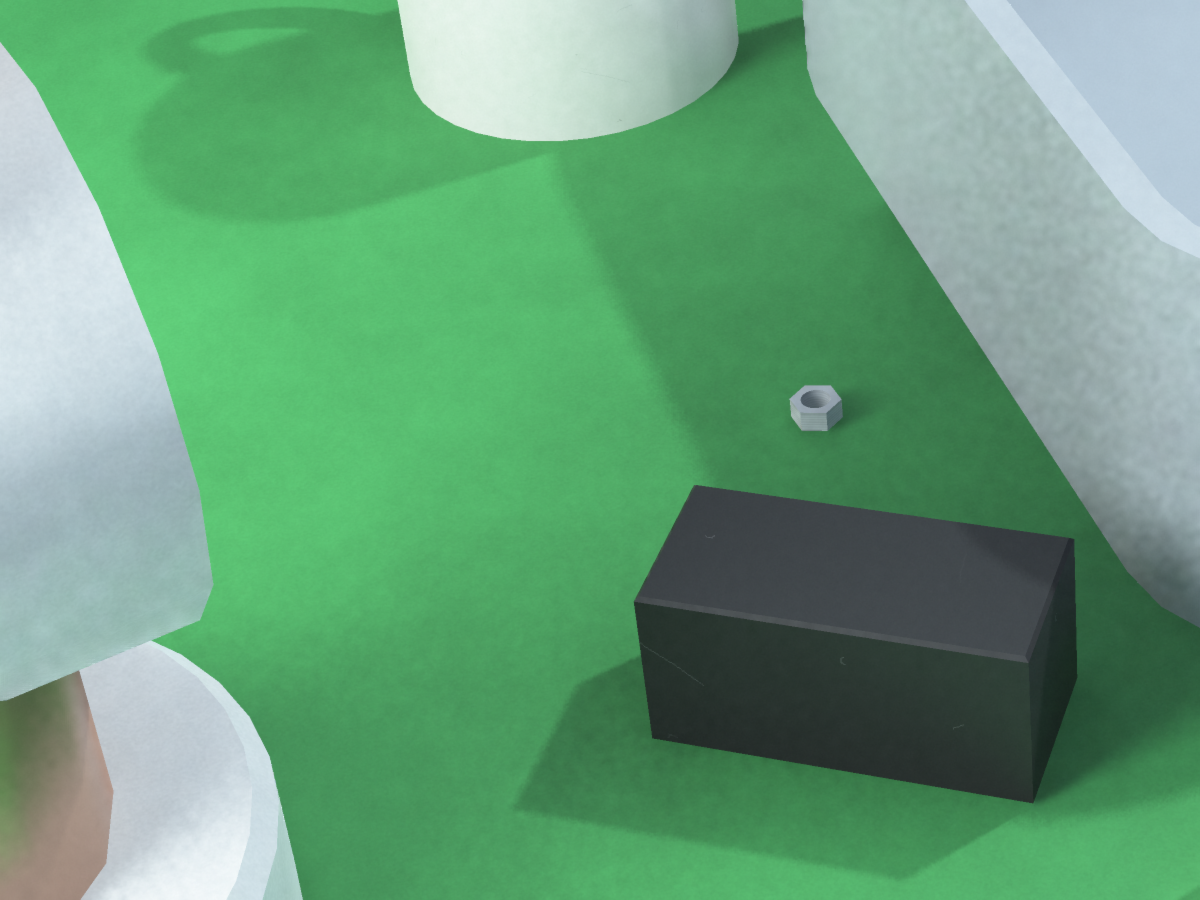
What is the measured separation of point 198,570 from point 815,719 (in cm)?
14.3

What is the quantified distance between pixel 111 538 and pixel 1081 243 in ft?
0.71

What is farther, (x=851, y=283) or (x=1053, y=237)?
(x=851, y=283)

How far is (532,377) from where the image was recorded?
69.5cm

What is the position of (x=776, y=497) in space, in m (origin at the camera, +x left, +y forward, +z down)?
(-0.033, 0.595, 0.009)

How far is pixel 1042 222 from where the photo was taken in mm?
620

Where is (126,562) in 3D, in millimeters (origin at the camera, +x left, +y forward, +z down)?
(72, 475, 17)

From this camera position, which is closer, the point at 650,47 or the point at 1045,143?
the point at 1045,143

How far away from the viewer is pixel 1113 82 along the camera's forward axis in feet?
2.49

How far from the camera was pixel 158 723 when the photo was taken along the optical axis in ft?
1.86

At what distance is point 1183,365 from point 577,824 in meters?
0.14

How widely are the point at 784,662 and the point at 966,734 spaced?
0.04 metres

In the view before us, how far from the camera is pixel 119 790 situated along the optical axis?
553mm

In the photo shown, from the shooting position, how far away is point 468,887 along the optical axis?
574 millimetres

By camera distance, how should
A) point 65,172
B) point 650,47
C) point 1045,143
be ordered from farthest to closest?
point 650,47 → point 1045,143 → point 65,172

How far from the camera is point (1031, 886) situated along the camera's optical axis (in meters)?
0.56

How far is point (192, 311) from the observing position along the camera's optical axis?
73.0 cm

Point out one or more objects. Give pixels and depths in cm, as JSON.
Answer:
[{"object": "box", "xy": [860, 640], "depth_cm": 56.3}]
